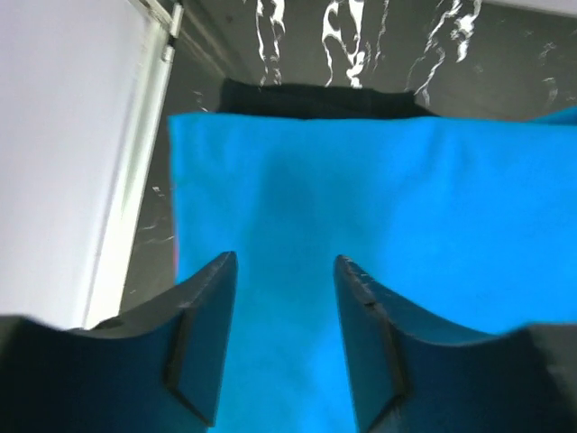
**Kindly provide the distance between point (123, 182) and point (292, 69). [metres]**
0.139

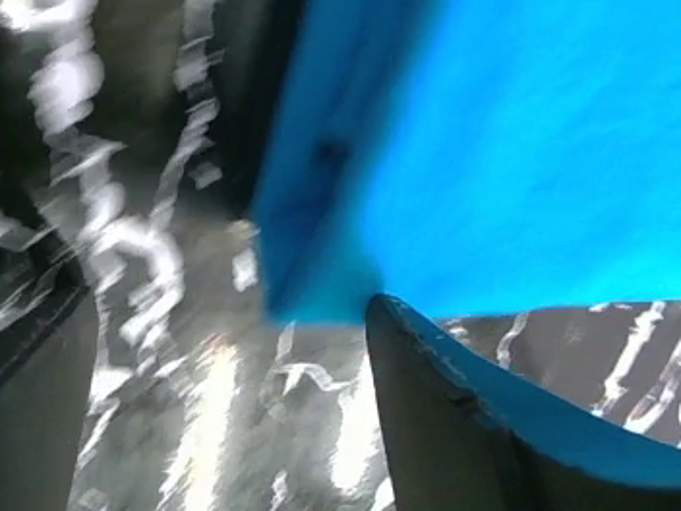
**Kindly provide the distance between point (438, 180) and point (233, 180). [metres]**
0.042

